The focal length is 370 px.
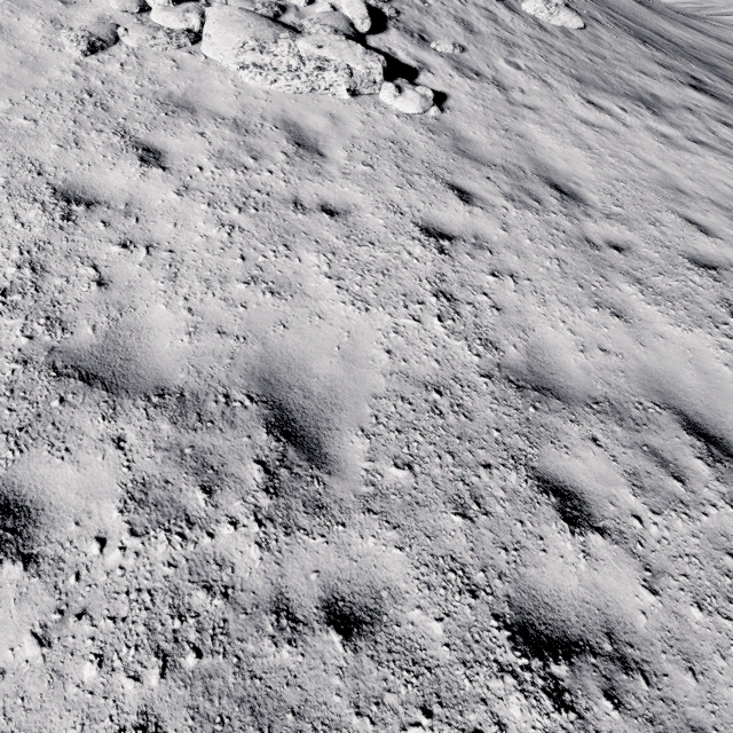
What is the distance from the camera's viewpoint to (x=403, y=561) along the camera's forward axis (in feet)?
8.68

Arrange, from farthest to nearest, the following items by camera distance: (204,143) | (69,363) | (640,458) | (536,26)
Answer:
(536,26)
(204,143)
(640,458)
(69,363)

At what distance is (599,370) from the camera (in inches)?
158

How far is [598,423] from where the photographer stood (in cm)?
361

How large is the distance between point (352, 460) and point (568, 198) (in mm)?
5561

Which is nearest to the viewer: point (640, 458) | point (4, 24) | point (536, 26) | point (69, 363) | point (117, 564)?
point (117, 564)

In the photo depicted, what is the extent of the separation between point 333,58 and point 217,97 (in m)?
2.08

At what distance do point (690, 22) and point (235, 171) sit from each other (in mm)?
37246

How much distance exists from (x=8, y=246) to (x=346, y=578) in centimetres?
435

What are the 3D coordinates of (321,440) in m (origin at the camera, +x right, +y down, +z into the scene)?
(-0.38, 0.62, 3.06)

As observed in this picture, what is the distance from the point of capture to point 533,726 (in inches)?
88.7

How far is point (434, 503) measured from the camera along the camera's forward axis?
9.57 feet

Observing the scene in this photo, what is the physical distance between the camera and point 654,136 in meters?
7.98

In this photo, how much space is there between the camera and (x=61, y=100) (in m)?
4.70

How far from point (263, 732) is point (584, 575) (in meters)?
2.40

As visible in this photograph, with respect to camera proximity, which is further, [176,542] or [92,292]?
[92,292]

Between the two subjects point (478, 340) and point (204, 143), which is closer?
point (478, 340)

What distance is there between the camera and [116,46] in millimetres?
5520

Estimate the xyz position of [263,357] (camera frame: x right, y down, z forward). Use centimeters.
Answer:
(-96, -8, 343)

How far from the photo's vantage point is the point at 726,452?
365 centimetres

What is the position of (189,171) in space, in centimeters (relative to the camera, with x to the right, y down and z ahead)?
(-217, -239, 449)

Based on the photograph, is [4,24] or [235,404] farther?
[4,24]

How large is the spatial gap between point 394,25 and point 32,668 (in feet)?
36.2
